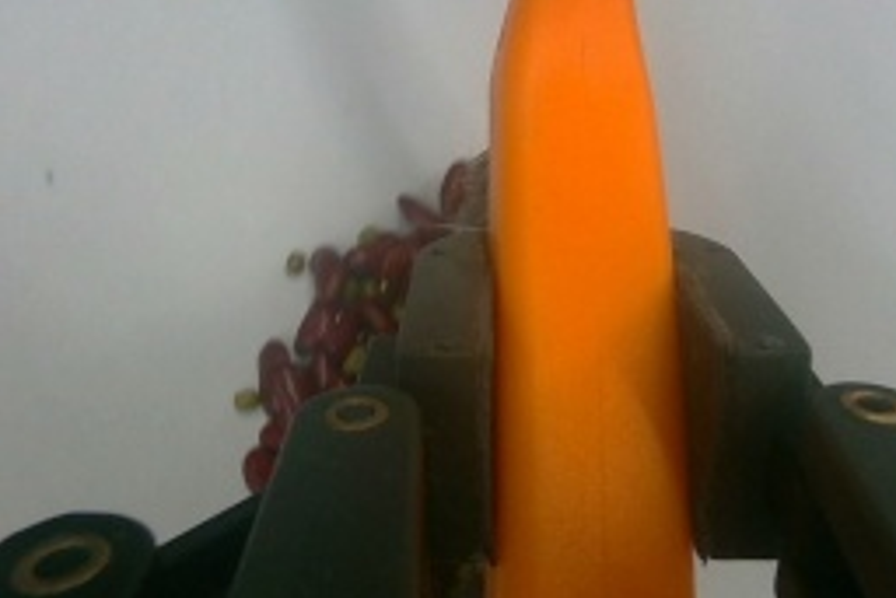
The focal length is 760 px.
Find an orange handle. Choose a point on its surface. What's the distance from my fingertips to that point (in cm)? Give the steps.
Where the fingertips would meet: at (572, 362), depth ≈ 11.2 cm
Orange handle: at (593, 571), depth ≈ 8.2 cm
Forward = object depth − fingertip depth = 8.2 − 11.2 = -3.0 cm
Right of the fingertips ≈ 0.0 cm
Down from the fingertips ≈ 2.0 cm
Straight-line distance = √(forward² + right² + down²) = √((-3.0)² + 0.0² + 2.0²) = 3.6 cm
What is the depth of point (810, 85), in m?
0.207
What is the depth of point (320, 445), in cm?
7.0
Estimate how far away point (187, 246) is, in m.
0.166
